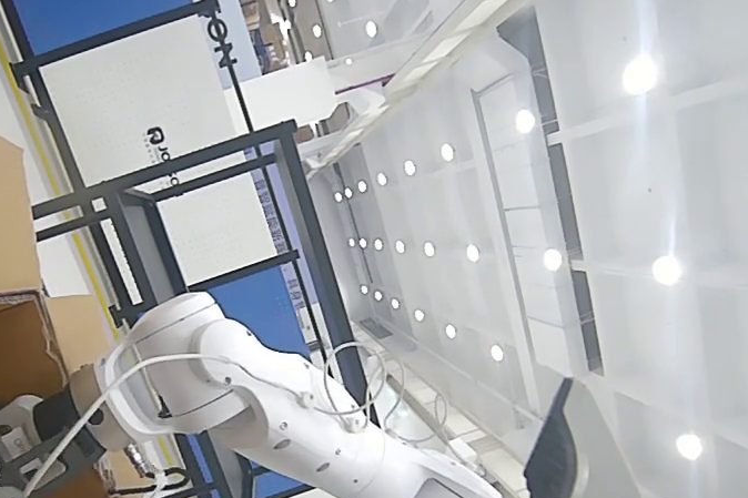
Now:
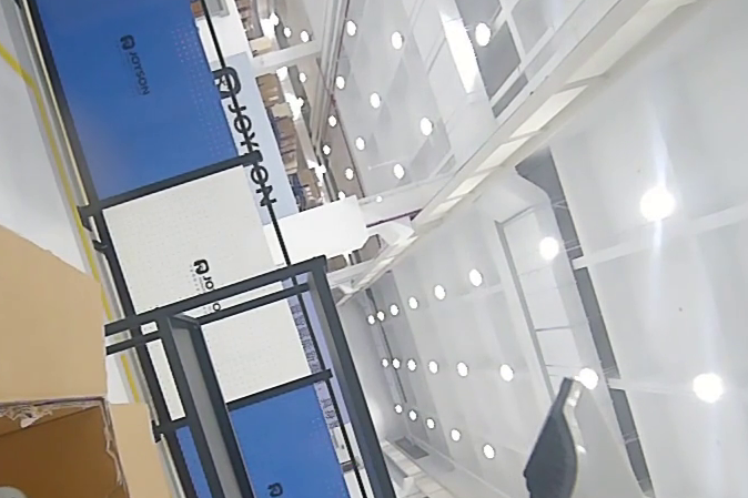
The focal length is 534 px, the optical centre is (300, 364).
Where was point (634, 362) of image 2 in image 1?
[598, 244]
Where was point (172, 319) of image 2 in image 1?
[123, 196]
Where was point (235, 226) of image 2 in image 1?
[192, 89]
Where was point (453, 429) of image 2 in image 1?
[417, 310]
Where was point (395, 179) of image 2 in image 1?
[367, 38]
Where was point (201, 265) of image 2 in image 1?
[155, 134]
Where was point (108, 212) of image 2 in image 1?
[46, 70]
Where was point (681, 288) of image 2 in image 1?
[654, 169]
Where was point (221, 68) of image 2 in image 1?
out of view
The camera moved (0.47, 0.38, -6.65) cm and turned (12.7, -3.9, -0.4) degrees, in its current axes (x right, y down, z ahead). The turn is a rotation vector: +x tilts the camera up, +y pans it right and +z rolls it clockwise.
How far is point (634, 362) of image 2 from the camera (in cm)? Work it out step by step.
In image 1: (598, 244)
Lens distortion: small
With the camera's turn undone = (598, 244) rotated by (-12.7, 3.9, 0.4) degrees = (640, 364)
Parallax in x = 640 − 634 = 6 px, too small to triangulate
Depth by eye ≈ 489.9 cm
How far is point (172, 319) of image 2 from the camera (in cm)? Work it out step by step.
In image 1: (123, 196)
Lens distortion: small
With the camera's turn undone = (123, 196) rotated by (-12.7, 3.9, 0.4) degrees = (170, 320)
Parallax in x = 170 − 172 = -2 px, too small to triangulate
Depth by eye ≈ 112.5 cm
